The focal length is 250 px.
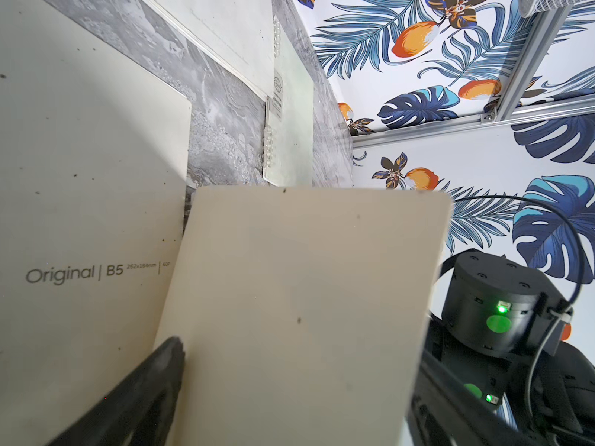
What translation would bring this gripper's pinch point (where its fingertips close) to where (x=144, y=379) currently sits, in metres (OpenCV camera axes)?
(-0.043, -0.003, -0.024)

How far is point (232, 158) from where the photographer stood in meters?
0.249

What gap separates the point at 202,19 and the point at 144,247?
18.9 centimetres

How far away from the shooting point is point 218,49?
22.5 centimetres

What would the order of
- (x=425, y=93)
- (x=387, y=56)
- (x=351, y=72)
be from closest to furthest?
(x=387, y=56) → (x=351, y=72) → (x=425, y=93)

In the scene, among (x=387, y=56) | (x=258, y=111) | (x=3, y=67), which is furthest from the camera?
(x=387, y=56)

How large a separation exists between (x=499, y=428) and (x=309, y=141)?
41.4cm

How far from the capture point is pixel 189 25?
0.642ft

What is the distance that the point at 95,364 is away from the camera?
137mm

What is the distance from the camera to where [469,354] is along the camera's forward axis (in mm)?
231

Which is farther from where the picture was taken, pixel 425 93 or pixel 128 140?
pixel 425 93

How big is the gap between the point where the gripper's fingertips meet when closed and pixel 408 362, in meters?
0.042

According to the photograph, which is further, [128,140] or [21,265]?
[128,140]

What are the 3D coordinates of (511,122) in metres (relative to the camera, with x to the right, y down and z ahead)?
(0.580, -0.256, 0.678)

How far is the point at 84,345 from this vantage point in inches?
5.22

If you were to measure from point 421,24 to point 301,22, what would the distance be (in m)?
0.235

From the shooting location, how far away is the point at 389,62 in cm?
56.1

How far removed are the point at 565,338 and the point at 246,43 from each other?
2.707 feet

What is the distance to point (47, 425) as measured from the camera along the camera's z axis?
120 mm

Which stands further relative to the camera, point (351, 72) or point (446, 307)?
point (351, 72)

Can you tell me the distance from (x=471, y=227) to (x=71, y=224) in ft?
2.642

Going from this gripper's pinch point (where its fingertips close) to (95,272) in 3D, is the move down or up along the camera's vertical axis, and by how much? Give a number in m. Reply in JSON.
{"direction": "up", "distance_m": 0.021}

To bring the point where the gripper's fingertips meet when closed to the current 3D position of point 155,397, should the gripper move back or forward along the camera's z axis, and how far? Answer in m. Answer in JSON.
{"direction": "back", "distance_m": 0.018}

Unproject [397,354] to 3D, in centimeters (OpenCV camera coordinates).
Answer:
(2.9, 3.6, 7.6)

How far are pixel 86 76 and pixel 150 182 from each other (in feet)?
0.206

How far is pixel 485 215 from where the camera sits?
673mm

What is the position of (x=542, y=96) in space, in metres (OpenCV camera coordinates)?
(0.611, -0.297, 0.622)
